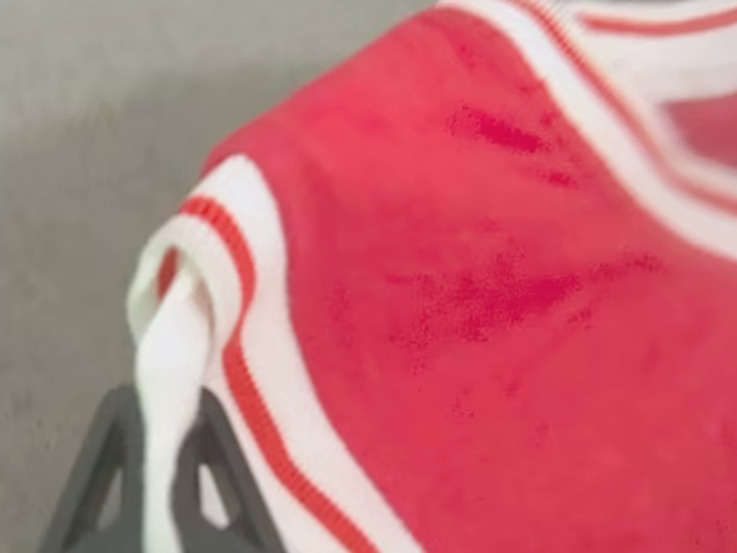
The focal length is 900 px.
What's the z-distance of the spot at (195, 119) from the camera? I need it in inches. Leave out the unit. 8.2
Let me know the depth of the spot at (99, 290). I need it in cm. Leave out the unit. 18.0
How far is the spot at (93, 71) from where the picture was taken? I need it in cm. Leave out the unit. 20.5
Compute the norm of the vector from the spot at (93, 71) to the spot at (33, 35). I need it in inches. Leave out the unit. 0.7
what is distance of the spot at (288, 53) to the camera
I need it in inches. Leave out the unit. 9.0
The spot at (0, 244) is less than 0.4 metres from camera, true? Yes.
